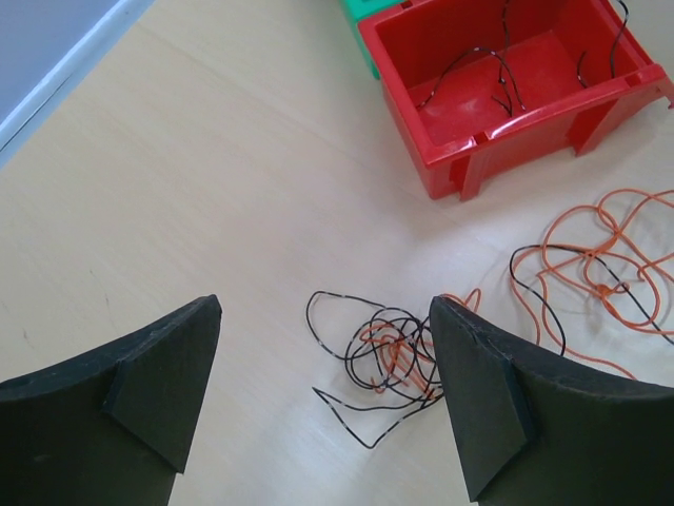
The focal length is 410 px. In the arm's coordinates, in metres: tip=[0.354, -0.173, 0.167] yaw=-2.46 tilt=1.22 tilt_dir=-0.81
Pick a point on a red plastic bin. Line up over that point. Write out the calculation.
Red plastic bin: pixel (415, 28)
Spot straight below the gripper: (378, 348)
Gap right in the picture ≈ 0.042 m
Gap up in the picture ≈ 0.211 m
Picture right, in the arm's axes = (cos(yaw), sin(yaw)) = (cos(-2.46), sin(-2.46)) = (-0.777, -0.630)
Picture up, in the arm's axes = (-sin(yaw), cos(yaw)) = (0.630, -0.777)
Move = gap right × picture right + gap up × picture up = 0.042 × (-0.777, -0.630) + 0.211 × (0.630, -0.777) = (0.100, -0.190) m
Goal = tip + move = (0.354, -0.173) + (0.100, -0.190) = (0.454, -0.363) m
Distance to move = √(0.100² + (-0.190)²) = 0.215 m
Lined up already (within 0.02 m)? 0.215 ≥ 0.02, so no
